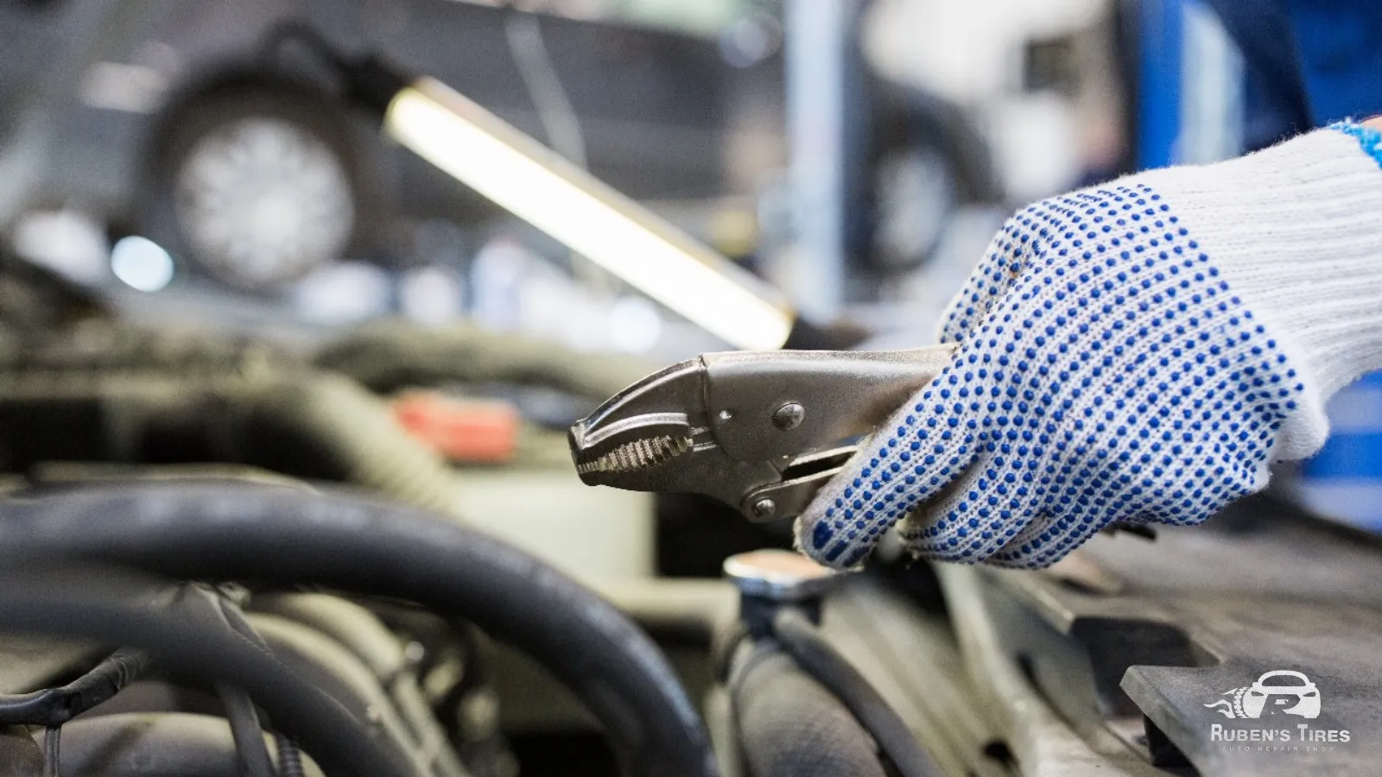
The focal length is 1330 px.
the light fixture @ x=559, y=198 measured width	4 cm
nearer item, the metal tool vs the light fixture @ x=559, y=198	the metal tool
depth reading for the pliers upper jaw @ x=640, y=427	37 cm
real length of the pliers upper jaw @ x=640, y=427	5 cm
